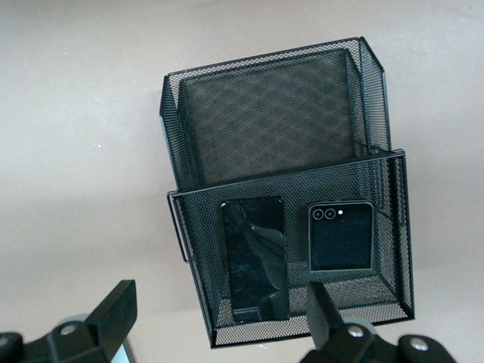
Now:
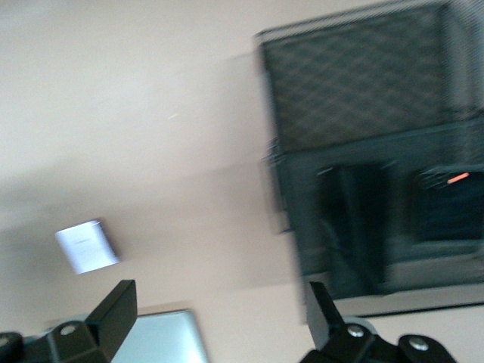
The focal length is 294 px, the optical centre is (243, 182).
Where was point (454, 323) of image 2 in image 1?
hidden
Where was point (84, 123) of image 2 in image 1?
[9, 151]
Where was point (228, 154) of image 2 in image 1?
[153, 183]
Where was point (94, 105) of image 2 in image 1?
[19, 134]
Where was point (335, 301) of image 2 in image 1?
[239, 326]
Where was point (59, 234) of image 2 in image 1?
out of view
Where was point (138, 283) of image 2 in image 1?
[68, 309]
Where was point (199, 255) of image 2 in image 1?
hidden
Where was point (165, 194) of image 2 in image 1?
[94, 221]
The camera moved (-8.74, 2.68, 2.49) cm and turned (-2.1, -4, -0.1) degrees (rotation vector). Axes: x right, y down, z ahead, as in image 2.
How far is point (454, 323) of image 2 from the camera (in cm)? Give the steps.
In image 1: hidden, so can't triangulate
Depth ≈ 49.1 cm
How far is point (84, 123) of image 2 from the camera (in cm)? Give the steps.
In image 1: (9, 151)
Lens distortion: small
Without the rotation = (9, 151) rotated by (2.1, 4, 0.1) degrees = (40, 142)
Disparity in x = 40 - 84 = -44 px
Pixels from centre = 40 - 243 = -203 px
Depth = (focal length × move right - pixels from centre × move ahead) / disparity = (294 × (-8.74) - (-203) × 2.49) / (-44) = (-2569.56 - (-505.47)) / (-44) = -2064.09 / (-44) = 46.9 cm
